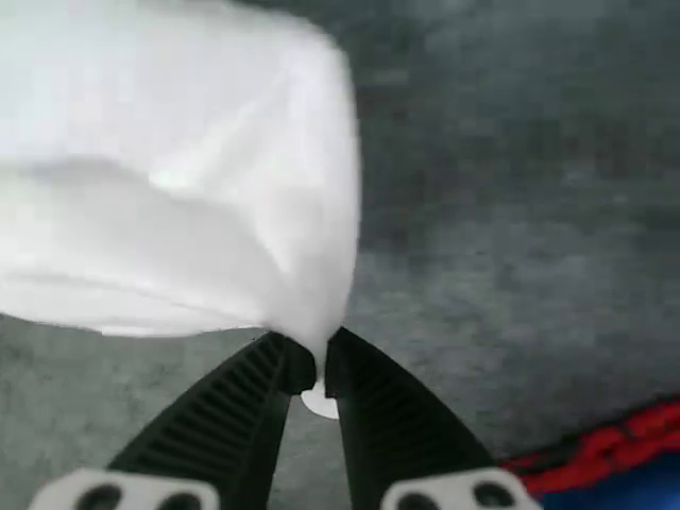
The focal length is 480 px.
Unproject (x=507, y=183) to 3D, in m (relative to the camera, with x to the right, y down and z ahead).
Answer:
(0.047, -0.022, 0.143)

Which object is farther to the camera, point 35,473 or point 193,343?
point 35,473

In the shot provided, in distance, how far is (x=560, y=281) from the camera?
0.531ft

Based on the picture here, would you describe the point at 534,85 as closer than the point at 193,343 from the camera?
Yes

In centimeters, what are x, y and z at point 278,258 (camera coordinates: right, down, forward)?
(-2.1, 0.1, 13.7)

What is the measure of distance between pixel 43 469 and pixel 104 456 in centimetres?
4.0

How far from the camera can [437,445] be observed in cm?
8.7

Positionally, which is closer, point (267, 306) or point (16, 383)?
point (267, 306)

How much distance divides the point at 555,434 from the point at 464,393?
4.7 centimetres

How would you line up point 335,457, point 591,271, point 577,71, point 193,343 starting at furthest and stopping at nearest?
point 335,457
point 193,343
point 591,271
point 577,71

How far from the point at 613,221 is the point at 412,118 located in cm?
7.1

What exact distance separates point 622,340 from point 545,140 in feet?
0.283

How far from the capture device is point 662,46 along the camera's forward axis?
11.9 cm

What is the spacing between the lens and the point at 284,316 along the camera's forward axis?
0.440 feet

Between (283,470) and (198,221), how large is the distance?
0.485ft

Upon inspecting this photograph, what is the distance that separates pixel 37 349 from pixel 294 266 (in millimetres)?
132

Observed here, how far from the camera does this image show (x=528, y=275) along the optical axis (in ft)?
0.529

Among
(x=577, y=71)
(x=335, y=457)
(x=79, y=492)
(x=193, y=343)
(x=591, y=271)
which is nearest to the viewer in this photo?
(x=79, y=492)

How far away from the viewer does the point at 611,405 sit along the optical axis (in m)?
0.194

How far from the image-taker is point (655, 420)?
0.627ft

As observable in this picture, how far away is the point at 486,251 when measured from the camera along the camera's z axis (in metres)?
0.157

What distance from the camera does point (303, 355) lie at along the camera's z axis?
0.405 feet

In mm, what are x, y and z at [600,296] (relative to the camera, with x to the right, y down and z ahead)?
(85, 14, 164)
